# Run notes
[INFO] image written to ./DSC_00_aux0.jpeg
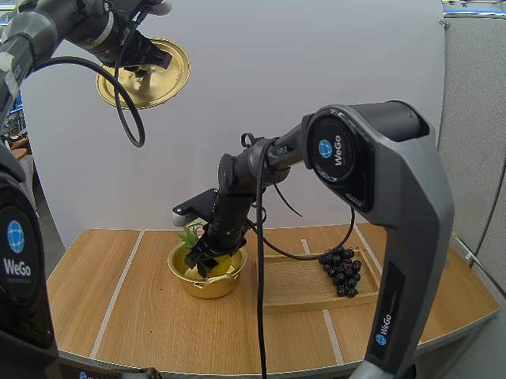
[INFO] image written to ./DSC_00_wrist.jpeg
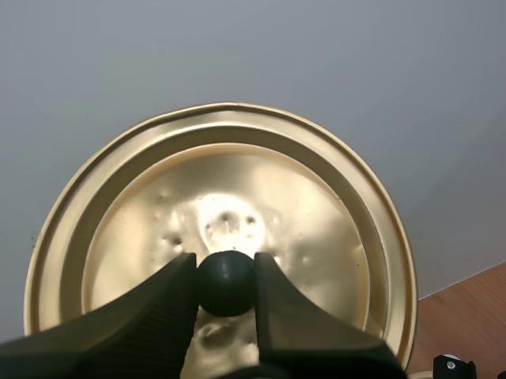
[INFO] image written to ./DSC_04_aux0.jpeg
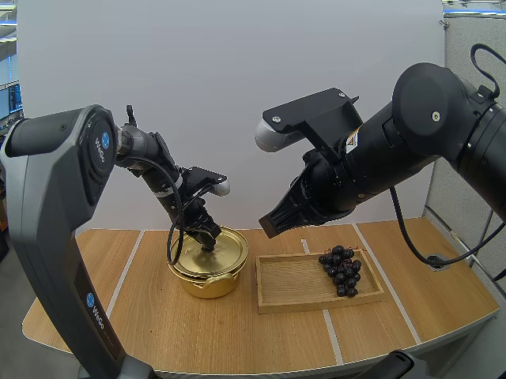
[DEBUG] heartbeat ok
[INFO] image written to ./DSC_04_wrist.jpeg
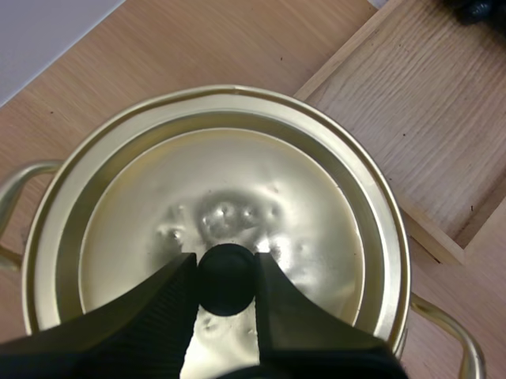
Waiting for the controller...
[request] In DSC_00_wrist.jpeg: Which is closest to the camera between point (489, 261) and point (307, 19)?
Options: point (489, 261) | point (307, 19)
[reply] point (307, 19)
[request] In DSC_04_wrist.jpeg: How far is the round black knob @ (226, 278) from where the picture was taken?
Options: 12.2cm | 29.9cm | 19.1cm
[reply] 12.2cm
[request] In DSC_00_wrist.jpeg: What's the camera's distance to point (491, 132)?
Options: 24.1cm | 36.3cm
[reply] 36.3cm
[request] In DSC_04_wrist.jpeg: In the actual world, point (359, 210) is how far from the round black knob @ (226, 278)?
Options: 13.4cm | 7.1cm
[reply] 7.1cm
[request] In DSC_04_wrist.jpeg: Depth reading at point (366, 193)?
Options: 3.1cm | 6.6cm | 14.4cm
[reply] 14.4cm
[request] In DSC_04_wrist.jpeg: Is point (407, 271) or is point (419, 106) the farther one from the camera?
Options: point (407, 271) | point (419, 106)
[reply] point (419, 106)
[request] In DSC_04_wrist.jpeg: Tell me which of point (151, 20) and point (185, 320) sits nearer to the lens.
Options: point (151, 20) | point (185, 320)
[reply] point (185, 320)
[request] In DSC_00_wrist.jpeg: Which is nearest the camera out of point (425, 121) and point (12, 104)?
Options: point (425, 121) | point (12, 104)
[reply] point (12, 104)
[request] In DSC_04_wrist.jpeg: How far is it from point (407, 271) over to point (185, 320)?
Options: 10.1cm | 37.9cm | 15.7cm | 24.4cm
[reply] 10.1cm
